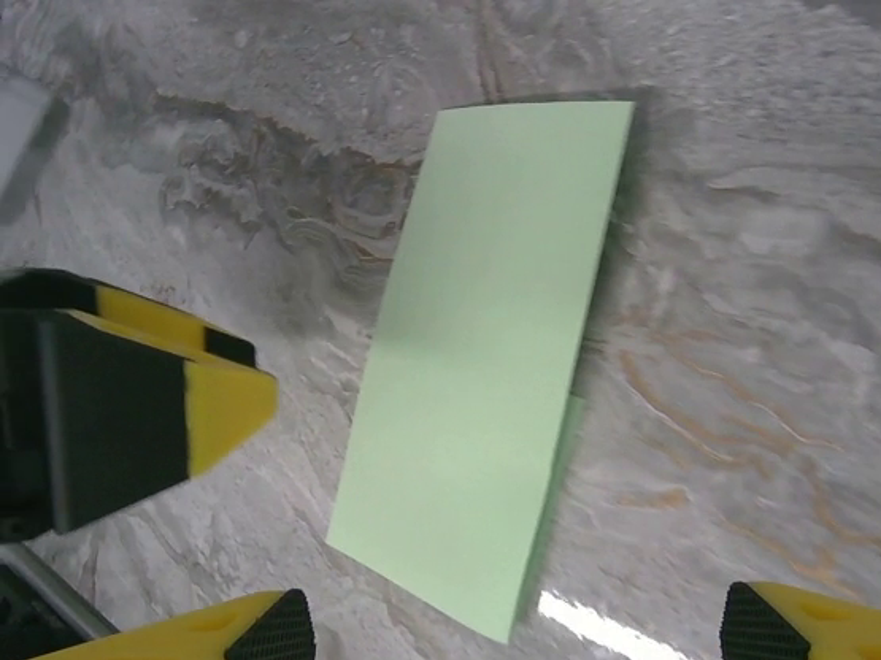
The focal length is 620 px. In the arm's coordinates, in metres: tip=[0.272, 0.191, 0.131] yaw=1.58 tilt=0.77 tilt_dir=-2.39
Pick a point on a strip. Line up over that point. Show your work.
Strip: at (492, 349)
Going straight down, the gripper lands at: (724, 522)
Gap right in the picture ≈ -0.082 m
Gap up in the picture ≈ 0.062 m
Picture right, in the arm's axes = (cos(yaw), sin(yaw)) = (cos(1.58), sin(1.58)) = (-0.009, 1.000)
Picture up, in the arm's axes = (-sin(yaw), cos(yaw)) = (-1.000, -0.009)
Move = gap right * picture right + gap up * picture up = -0.082 * (-0.009, 1.000) + 0.062 * (-1.000, -0.009) = (-0.061, -0.083) m
Target = tip + move = (0.272, 0.191) + (-0.061, -0.083) = (0.211, 0.108) m
Distance to move = sqrt((-0.061)^2 + (-0.083)^2) = 0.103 m
Already lined up (within 0.02 m)? 0.103 >= 0.02, so no
